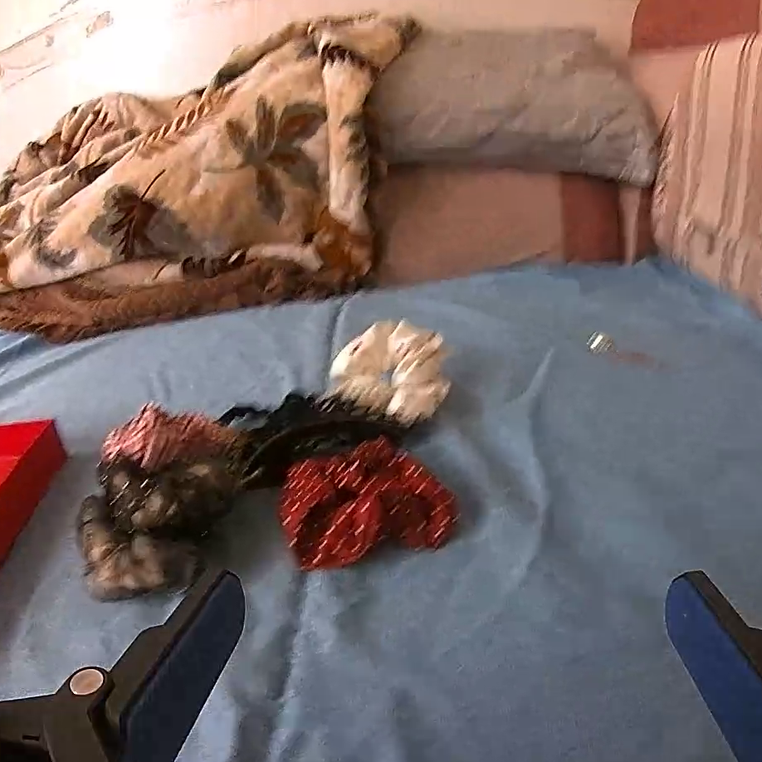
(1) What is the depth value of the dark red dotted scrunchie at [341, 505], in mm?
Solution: 258
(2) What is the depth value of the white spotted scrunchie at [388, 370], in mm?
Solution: 363
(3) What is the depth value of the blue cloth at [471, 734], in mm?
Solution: 172
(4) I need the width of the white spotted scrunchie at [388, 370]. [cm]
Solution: 8.1
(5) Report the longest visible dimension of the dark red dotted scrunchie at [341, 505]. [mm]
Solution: 87
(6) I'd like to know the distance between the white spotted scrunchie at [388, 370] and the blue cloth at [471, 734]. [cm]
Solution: 25.4
